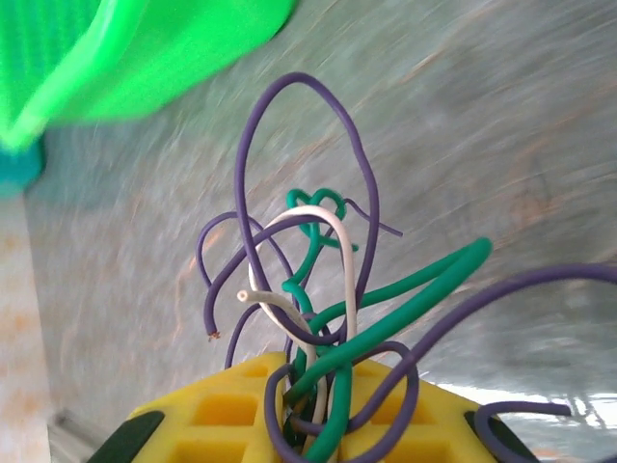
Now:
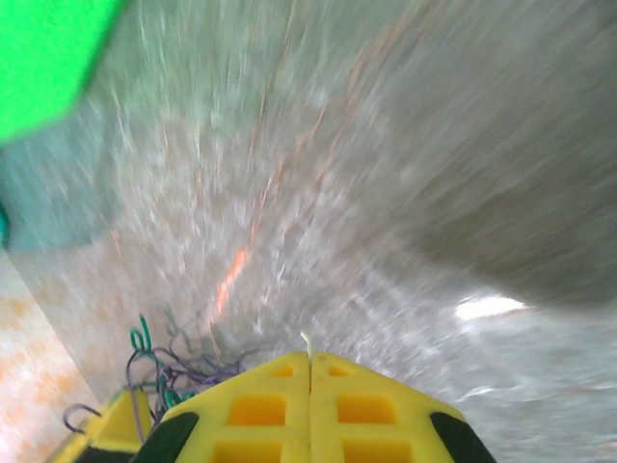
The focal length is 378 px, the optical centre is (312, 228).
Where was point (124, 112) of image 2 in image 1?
[181, 129]
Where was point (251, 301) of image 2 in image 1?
[213, 264]
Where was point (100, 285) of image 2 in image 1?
[104, 238]
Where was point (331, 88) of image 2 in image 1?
[289, 156]
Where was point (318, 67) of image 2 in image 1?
[286, 145]
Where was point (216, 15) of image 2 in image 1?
[250, 103]
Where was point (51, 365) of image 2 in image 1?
[16, 304]
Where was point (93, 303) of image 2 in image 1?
[90, 252]
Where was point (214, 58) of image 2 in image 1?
[242, 122]
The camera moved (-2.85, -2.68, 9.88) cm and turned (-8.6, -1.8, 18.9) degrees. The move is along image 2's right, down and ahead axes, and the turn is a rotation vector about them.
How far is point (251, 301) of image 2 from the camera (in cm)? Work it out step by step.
Same point in image 1: (213, 264)
Lens distortion: small
With the camera's turn undone = (213, 264) rotated by (8.6, 1.8, -18.9) degrees = (234, 236)
Parallax in y = 236 - 301 = -65 px
Pixels from centre = 236 - 228 = 8 px
Depth = (focal length * move down - pixels from centre * move ahead) / parallax = (378 * (-2.68) - 8 * 9.88) / (-65) = (-1013.04 - 79.04) / (-65) = -1092.08 / (-65) = 16.8 cm
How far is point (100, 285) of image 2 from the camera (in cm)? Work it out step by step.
Same point in image 1: (104, 238)
Lens distortion: small
With the camera's turn undone = (104, 238) rotated by (8.6, 1.8, -18.9) degrees = (125, 246)
Parallax in y = 246 - 285 = -39 px
Pixels from centre = 246 - 228 = 18 px
Depth = (focal length * move down - pixels from centre * move ahead) / parallax = (378 * (-2.68) - 18 * 9.88) / (-39) = (-1013.04 - 177.84) / (-39) = -1190.88 / (-39) = 30.5 cm
